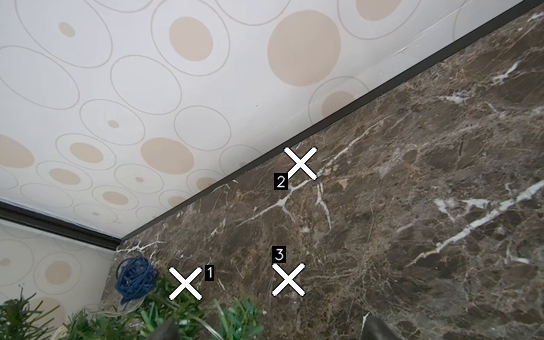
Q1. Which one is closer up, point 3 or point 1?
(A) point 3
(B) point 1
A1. A

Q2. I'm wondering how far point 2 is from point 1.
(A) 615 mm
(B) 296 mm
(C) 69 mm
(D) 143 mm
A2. B

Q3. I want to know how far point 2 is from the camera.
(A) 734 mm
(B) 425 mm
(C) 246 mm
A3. B

